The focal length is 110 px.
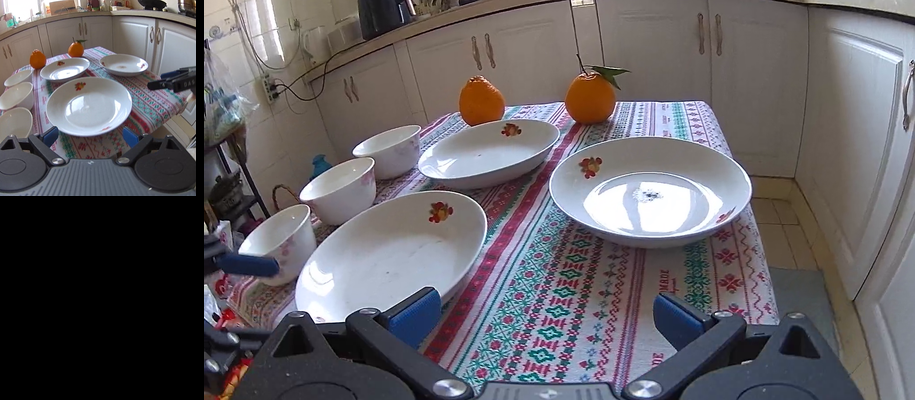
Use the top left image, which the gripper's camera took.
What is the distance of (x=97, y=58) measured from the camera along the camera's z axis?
518mm

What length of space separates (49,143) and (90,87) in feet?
0.701

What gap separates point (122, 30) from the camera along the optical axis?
1.055 meters

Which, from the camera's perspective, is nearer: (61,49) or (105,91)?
(105,91)

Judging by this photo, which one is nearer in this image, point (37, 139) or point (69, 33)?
point (37, 139)

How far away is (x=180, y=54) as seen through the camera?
604 mm

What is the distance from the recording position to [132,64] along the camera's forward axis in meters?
0.431

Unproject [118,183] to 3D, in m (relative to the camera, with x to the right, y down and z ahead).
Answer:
(0.011, 0.040, 0.042)

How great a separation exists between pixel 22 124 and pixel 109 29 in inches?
53.50

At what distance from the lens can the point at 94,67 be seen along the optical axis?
0.432 metres

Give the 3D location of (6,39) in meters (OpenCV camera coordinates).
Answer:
(-0.883, -0.590, 0.711)

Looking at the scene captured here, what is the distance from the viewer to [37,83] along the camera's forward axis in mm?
366

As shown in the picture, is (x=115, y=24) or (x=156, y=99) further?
(x=115, y=24)

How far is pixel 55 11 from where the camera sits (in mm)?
1088

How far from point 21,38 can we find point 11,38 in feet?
0.369

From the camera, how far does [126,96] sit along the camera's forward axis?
24.4cm

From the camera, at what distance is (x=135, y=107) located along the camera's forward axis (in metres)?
0.255

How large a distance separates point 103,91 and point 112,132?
0.120 meters

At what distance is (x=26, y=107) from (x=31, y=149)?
19.2 cm

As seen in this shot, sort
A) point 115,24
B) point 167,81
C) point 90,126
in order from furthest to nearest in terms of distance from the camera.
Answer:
1. point 115,24
2. point 90,126
3. point 167,81

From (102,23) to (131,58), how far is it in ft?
3.135

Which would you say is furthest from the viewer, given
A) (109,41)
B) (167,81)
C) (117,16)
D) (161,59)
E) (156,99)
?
(109,41)

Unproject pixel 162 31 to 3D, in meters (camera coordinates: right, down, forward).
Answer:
(0.508, -0.513, 0.655)
